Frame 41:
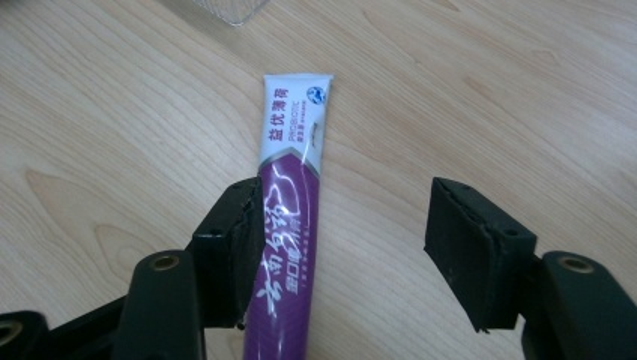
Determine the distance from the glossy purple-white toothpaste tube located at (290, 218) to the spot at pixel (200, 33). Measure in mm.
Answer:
155 millimeters
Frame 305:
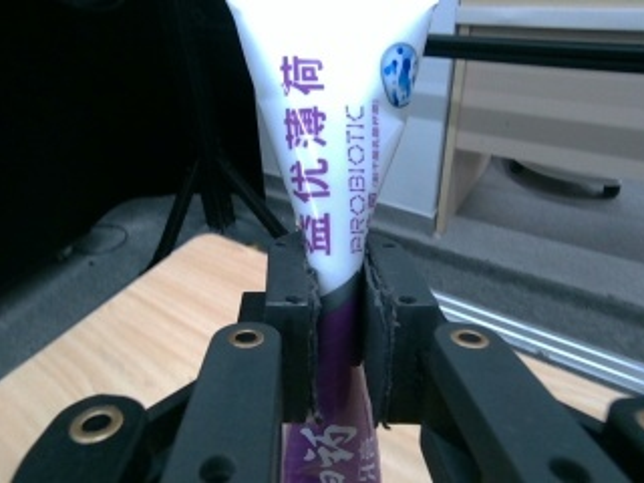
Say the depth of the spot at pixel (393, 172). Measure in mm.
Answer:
1467 millimeters
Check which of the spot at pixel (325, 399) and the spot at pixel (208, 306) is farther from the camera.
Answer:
the spot at pixel (208, 306)
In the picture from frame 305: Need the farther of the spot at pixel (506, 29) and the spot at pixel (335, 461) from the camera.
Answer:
the spot at pixel (506, 29)
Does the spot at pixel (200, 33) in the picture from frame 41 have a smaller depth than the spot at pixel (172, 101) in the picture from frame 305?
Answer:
yes
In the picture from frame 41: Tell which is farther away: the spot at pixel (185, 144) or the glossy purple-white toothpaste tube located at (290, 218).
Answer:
the spot at pixel (185, 144)
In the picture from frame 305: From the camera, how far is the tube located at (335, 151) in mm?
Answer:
80 millimeters
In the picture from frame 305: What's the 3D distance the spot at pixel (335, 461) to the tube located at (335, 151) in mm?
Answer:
69 millimeters
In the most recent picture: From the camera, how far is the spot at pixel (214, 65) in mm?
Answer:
1321 millimeters
